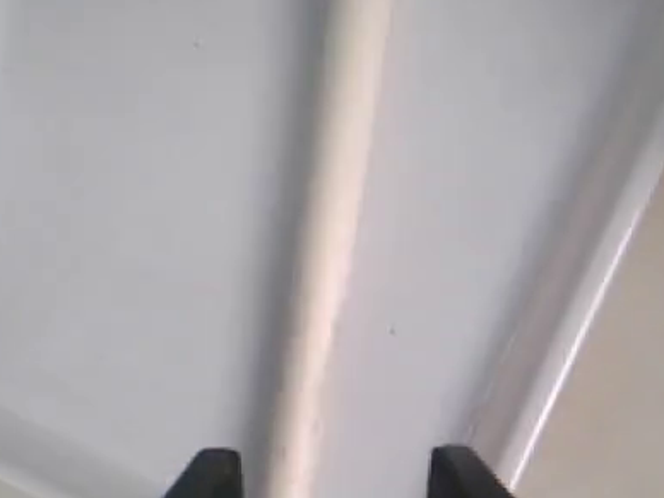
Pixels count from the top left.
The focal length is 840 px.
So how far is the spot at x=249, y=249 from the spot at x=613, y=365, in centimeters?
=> Straight-line distance, the spot at x=249, y=249 to the spot at x=613, y=365: 10.0 cm.
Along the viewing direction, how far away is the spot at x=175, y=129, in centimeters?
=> The depth of the spot at x=175, y=129 is 23.0 cm.
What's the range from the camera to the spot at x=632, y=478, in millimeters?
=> The distance between the lens and the spot at x=632, y=478 is 216 mm.
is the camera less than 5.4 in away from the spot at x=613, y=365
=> No
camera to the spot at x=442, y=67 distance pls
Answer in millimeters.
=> In this image, the depth of the spot at x=442, y=67 is roughly 205 mm.
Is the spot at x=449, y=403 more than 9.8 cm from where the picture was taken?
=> Yes
